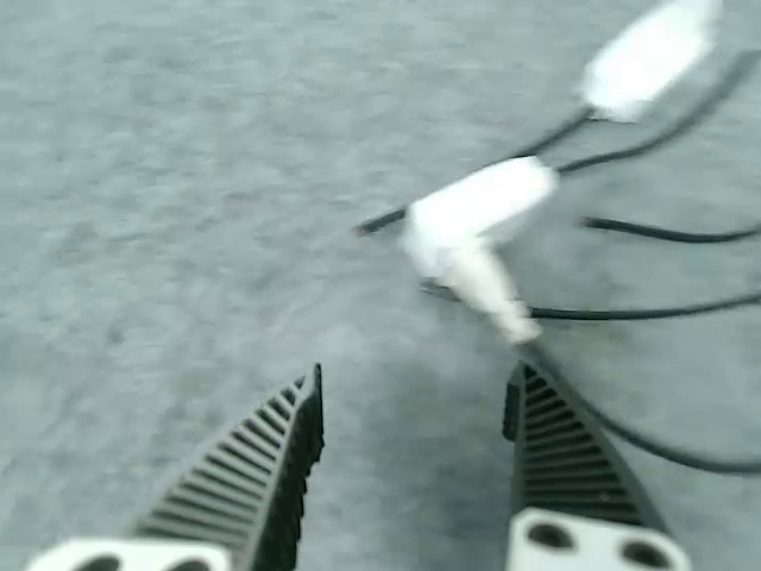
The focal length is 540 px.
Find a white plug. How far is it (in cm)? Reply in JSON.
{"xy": [656, 50], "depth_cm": 20.4}
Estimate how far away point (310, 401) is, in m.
0.115
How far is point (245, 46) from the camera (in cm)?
20.7
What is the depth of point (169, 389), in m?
0.168
